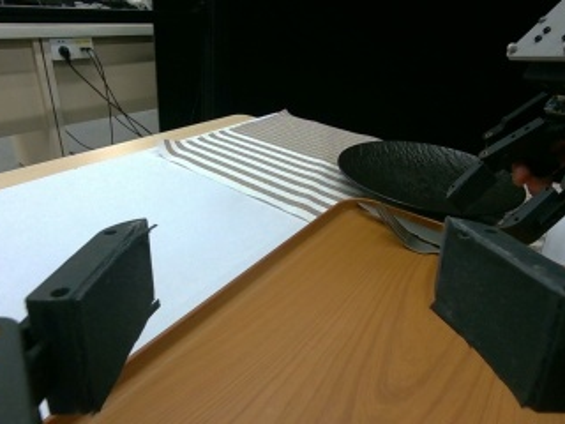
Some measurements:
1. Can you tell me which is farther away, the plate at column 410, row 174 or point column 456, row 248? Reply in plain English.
Comparing how far the plate at column 410, row 174 and point column 456, row 248 are from the camera, the farther is the plate at column 410, row 174.
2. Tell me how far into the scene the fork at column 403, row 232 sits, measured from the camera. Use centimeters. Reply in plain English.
The distance between the camera and the fork at column 403, row 232 comes out to 36.5 centimetres.
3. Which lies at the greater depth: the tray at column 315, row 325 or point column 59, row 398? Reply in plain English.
Comparing point column 59, row 398 and the tray at column 315, row 325, the more distant object is the tray at column 315, row 325.
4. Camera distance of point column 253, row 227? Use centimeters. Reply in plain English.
Point column 253, row 227 sits 37.2 centimetres from the camera.
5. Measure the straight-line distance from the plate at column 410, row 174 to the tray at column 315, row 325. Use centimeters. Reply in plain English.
Straight-line distance, the plate at column 410, row 174 to the tray at column 315, row 325: 29.7 centimetres.
